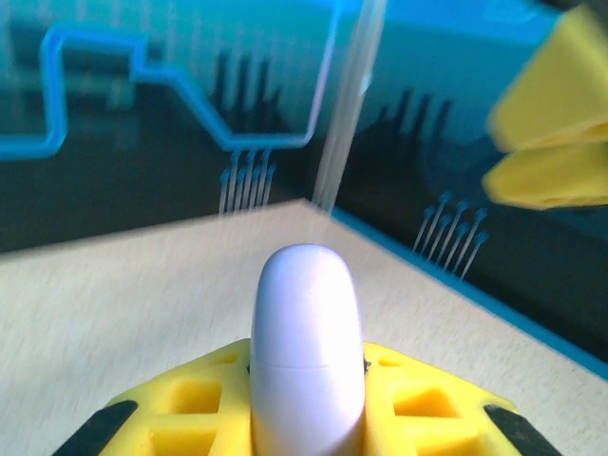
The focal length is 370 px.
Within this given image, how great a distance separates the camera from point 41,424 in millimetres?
314

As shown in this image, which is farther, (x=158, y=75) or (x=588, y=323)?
(x=588, y=323)

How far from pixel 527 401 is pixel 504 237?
0.28 metres

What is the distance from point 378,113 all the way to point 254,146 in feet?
0.90

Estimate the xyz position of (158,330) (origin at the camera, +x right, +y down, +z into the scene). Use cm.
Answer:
(-17.2, 12.1, 43.4)

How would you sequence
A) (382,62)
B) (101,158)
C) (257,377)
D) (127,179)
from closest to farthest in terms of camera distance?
1. (257,377)
2. (101,158)
3. (127,179)
4. (382,62)

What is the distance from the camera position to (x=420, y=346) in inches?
19.93

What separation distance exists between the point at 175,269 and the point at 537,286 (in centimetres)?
59.0

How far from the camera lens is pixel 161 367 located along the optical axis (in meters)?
0.39

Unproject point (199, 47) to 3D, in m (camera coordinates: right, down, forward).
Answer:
(-0.157, -0.270, 0.549)

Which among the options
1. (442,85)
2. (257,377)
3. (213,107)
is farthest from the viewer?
(442,85)

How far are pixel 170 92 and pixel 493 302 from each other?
2.126ft

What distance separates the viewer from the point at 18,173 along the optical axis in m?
0.46

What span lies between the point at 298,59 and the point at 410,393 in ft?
2.33

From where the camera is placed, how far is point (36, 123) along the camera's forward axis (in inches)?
17.74

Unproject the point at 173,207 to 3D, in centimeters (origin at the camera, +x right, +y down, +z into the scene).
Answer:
(-22.6, -3.4, 63.9)

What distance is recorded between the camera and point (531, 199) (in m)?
0.18

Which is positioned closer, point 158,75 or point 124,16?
point 124,16

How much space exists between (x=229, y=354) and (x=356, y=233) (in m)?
0.72

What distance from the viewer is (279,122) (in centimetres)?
72.1

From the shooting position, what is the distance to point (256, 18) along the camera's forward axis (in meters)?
0.59

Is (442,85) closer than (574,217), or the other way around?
(574,217)

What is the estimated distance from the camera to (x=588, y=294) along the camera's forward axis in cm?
56.9
